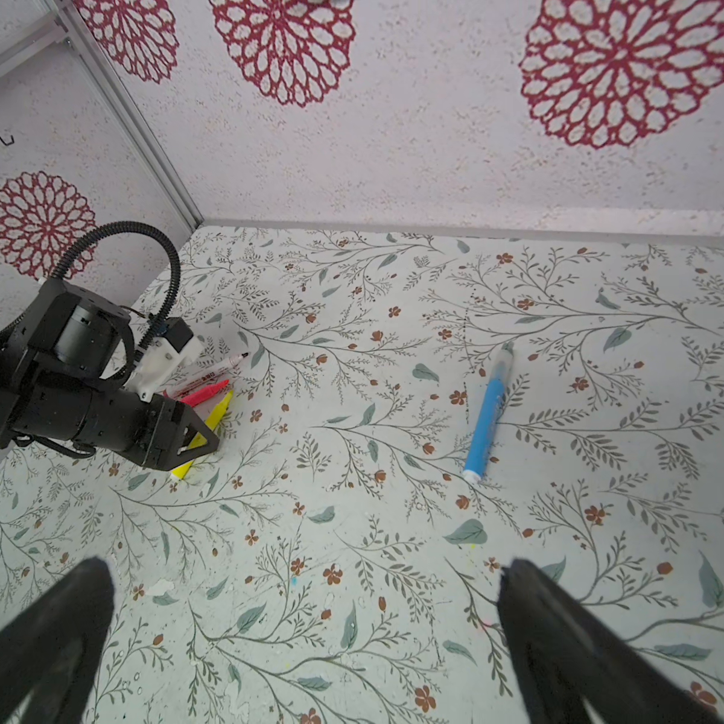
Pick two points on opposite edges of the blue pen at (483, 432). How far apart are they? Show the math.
Real span: about 14.3 cm
Opposite edges: (470, 484), (508, 344)
Span in the image = sqrt((508 - 470)^2 + (484 - 344)^2) = 145 px
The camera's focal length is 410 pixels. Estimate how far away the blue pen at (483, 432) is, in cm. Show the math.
Depth = focal length * real span / span in the image = 410 * 14.3 / 145 = 40.4 cm
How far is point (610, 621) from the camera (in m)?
0.28
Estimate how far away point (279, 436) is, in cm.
46.9
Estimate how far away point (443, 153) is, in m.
0.53
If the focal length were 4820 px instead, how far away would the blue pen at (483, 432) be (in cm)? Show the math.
Depth = focal length * real span / span in the image = 4820 * 14.3 / 145 = 475.4 cm
